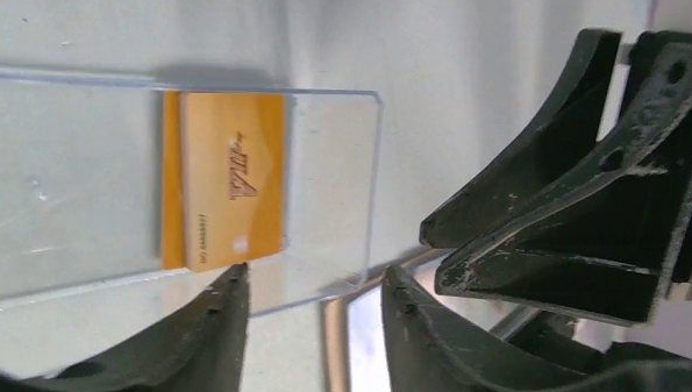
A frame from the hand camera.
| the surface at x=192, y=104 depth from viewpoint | 22.2 cm |
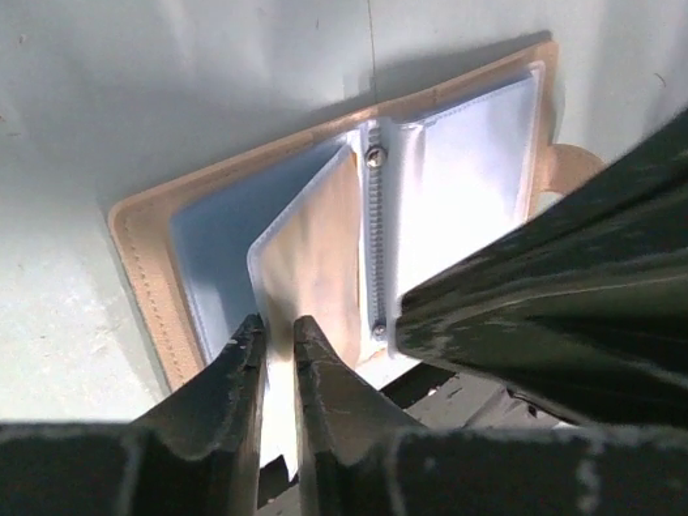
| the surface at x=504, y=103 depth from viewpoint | 19.6 cm |
